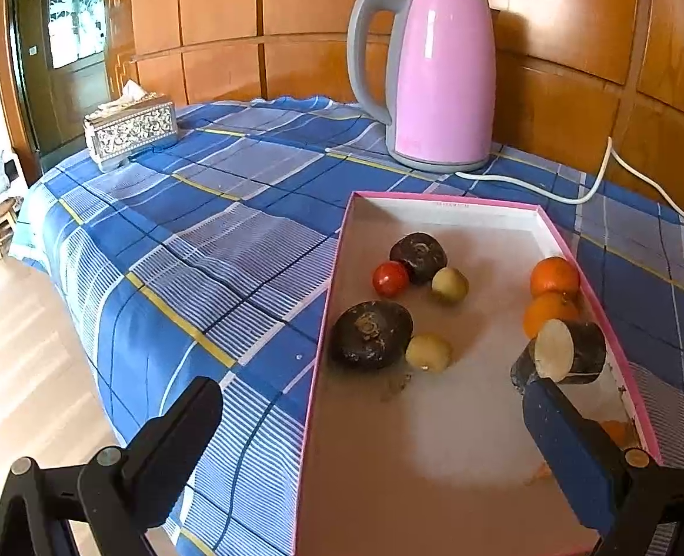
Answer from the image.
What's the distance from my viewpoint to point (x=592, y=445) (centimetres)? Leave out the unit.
6.5
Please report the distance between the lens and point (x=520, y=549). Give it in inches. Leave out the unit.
4.9
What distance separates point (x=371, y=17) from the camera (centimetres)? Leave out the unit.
34.2
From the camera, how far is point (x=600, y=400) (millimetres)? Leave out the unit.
181
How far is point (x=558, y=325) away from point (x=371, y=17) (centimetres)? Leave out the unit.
38.5
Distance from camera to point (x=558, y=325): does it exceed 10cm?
Yes
